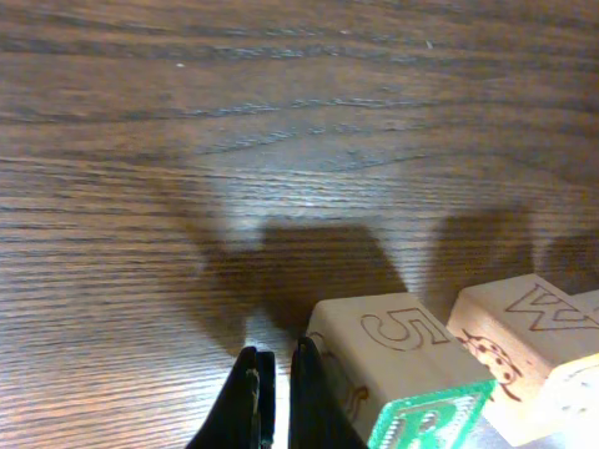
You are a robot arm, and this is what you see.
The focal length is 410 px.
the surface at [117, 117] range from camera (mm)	64
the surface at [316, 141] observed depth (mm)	80
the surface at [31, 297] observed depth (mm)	71
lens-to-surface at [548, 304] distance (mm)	121
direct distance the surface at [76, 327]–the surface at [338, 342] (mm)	56
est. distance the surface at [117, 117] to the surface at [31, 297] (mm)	38
